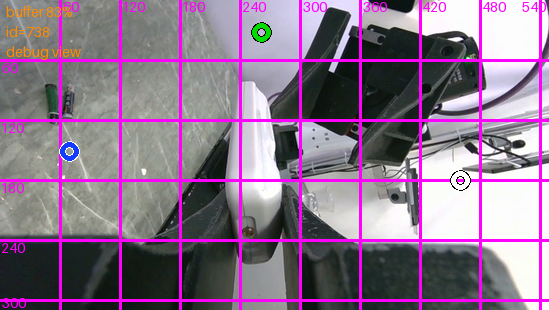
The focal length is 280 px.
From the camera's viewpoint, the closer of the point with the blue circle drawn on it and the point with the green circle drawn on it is the point with the blue circle drawn on it.
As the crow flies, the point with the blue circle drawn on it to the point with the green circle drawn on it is 55.1 cm.
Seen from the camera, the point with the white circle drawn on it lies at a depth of 93.4 cm.
